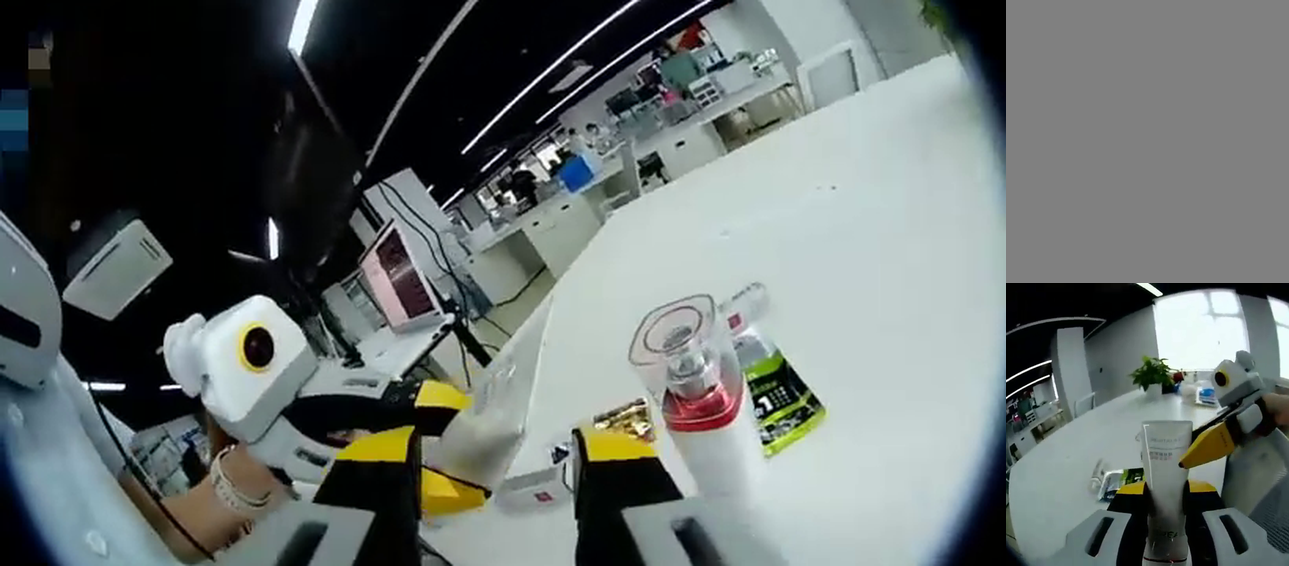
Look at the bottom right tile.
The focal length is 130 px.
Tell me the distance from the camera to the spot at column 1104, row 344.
240.4cm.
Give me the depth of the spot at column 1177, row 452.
9.0cm.
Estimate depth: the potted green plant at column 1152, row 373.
94.0cm.
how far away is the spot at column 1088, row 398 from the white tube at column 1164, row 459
138.0cm.
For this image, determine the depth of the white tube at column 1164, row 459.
9.0cm.
